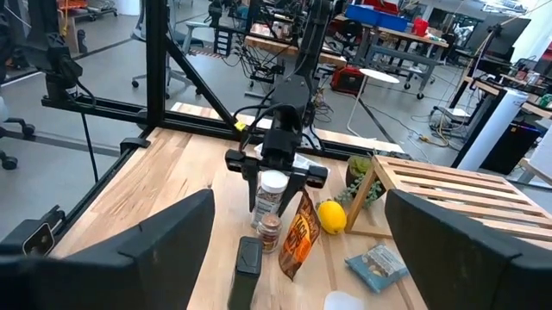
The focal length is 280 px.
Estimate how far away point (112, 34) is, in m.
4.05
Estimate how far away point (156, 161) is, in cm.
60.1
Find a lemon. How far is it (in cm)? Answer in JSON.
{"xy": [332, 215], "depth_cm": 50.9}
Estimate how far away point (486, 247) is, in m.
0.06
